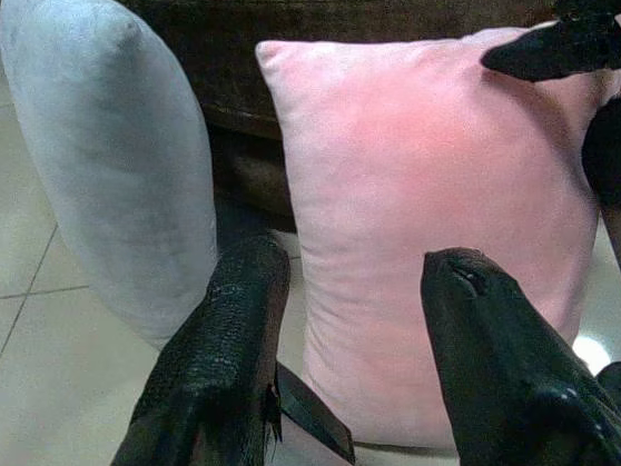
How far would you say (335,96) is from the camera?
1.110 ft

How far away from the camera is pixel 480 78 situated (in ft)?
1.010

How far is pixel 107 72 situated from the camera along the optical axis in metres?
0.306

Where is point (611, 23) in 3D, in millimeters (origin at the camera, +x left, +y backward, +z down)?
(-155, -226, -108)

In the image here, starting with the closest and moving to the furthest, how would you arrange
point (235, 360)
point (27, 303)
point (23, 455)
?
1. point (235, 360)
2. point (23, 455)
3. point (27, 303)

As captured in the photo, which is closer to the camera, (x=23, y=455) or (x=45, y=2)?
(x=45, y=2)

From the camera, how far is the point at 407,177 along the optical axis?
12.88 inches

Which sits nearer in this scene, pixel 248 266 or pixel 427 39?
pixel 248 266

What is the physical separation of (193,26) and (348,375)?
1.145 ft

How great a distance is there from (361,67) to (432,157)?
0.087 meters

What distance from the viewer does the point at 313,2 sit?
347 millimetres

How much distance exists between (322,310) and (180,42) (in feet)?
0.941

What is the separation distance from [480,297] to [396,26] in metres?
0.323

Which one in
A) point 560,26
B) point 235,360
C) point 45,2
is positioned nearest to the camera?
point 235,360

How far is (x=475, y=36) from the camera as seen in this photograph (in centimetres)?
32.0

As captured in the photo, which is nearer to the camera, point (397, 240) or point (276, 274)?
point (276, 274)

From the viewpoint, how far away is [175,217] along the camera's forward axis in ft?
1.402

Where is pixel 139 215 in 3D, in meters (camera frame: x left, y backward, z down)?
(0.154, -0.408, -0.016)

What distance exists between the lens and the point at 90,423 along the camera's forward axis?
53.3 centimetres

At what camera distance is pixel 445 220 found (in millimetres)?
330

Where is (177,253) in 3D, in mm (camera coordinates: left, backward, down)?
(133, -454, 20)

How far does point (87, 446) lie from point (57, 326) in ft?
0.640

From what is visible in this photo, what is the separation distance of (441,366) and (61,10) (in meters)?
0.354
